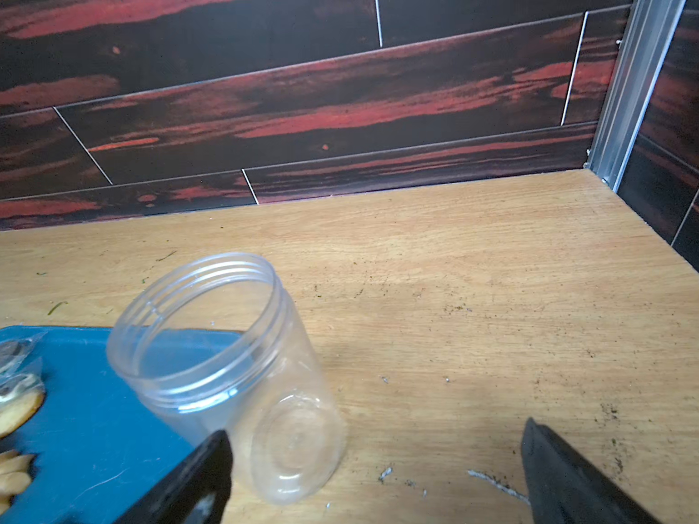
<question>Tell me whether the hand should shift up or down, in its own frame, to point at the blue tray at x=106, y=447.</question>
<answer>down</answer>
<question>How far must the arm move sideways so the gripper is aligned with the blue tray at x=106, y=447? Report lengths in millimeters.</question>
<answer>left: 183 millimetres</answer>
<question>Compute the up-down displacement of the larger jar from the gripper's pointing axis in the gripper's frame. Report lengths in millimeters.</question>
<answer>up: 17 millimetres</answer>
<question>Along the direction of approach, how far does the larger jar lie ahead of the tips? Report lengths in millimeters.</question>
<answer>17 millimetres</answer>
